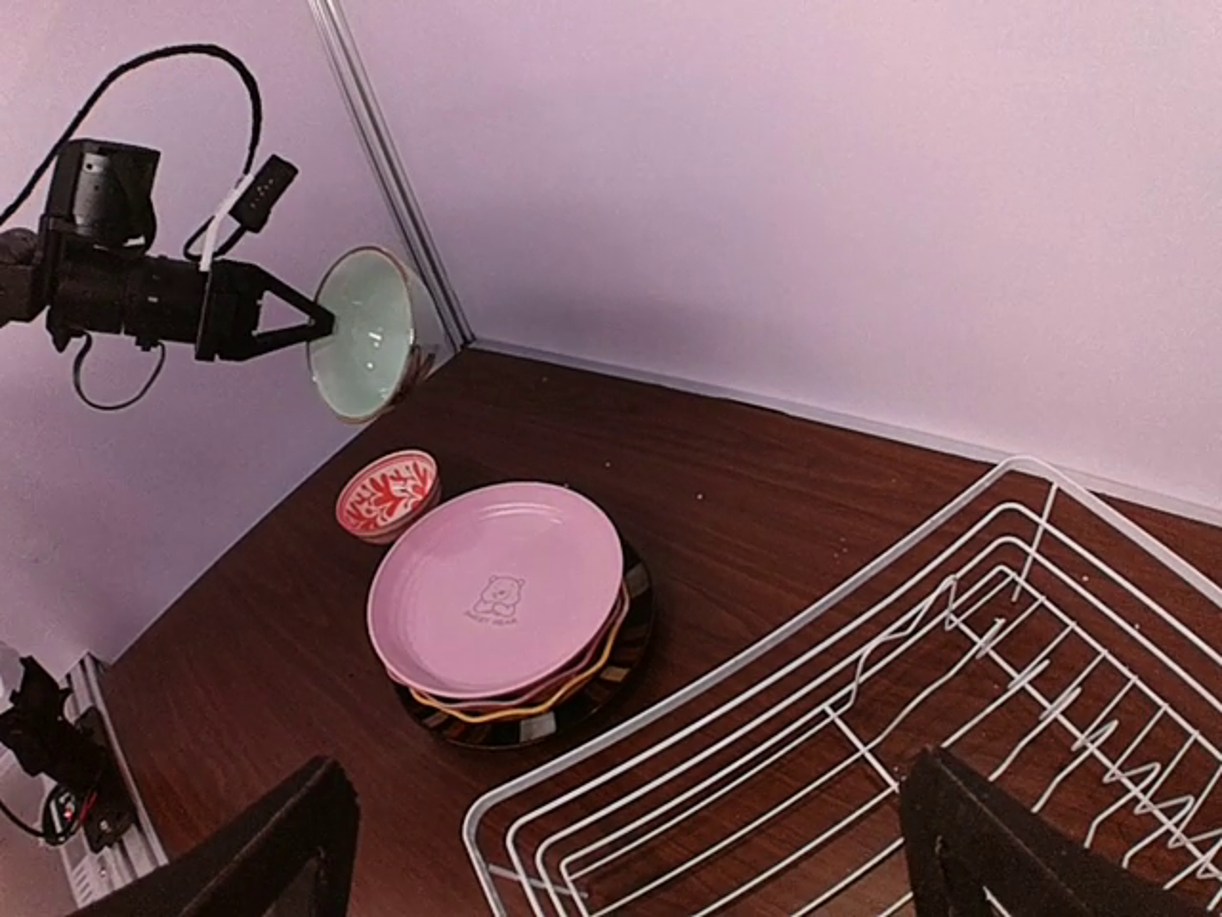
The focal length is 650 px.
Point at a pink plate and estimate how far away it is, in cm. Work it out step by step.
Position in the image: (499, 587)
Edge pixels: (377, 649), (613, 531)
Span in the image = sqrt((613 - 377)**2 + (649 - 531)**2) = 264 px
Physical span ~ 19.6 cm
Depth = focal length * physical span / span in the image = 650 * 19.6 / 264 = 48.3 cm
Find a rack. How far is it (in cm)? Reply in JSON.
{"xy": [999, 640], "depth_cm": 38.9}
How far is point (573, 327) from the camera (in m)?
0.818
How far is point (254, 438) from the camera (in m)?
0.748
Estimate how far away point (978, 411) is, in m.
0.527
